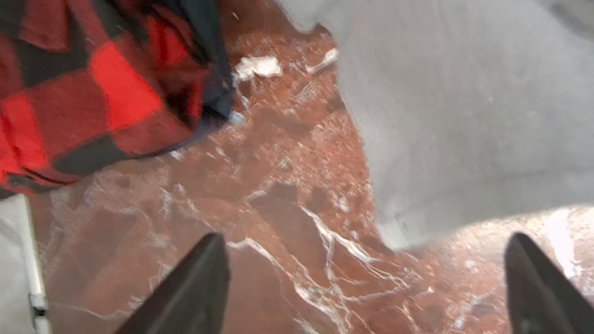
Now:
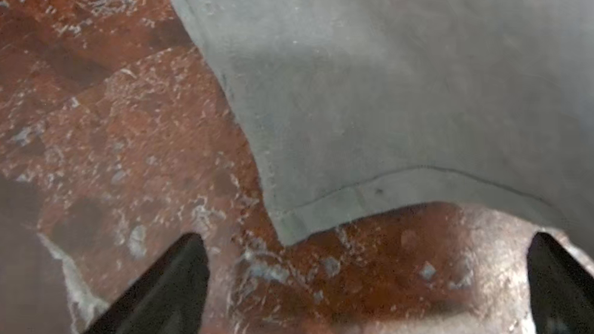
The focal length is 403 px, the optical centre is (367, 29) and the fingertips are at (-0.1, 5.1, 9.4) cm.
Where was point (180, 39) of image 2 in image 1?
[339, 106]
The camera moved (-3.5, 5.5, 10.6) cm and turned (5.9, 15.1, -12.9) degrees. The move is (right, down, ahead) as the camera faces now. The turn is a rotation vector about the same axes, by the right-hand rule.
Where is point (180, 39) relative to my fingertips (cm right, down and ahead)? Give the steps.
Same point in image 1: (339, 106)
Lens distortion: small, but non-square pixels can throw off triangulation
Depth by eye ~ 12.9 cm
Right of the camera = (x - centre x) * depth / focal length = (180 - 367) * 12.9 / 403 = -6.0 cm
Down from the camera = (y - centre y) * depth / focal length = (39 - 29) * 12.9 / 403 = 0.3 cm
Offset = (right, down, depth) - fingertips = (-6.0, 0.3, 12.9) - (-0.1, 5.1, 9.4) = (-5.9, -4.8, 3.5) cm
Would closing now pinch that exact spot? no
